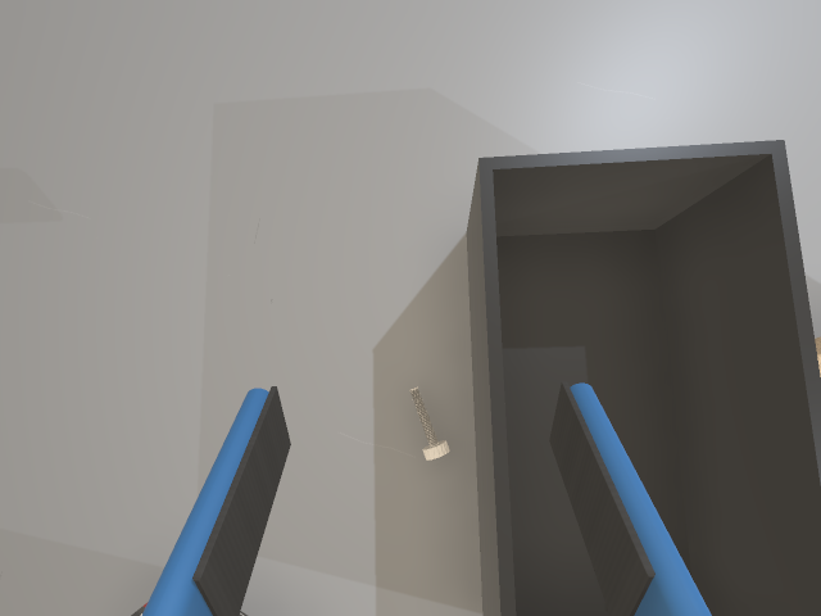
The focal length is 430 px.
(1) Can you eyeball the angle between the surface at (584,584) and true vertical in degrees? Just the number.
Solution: 90
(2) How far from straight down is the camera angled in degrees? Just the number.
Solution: 9
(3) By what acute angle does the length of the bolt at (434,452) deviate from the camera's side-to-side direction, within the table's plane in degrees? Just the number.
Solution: 70
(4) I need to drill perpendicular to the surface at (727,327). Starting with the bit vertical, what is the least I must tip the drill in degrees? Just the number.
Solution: 90
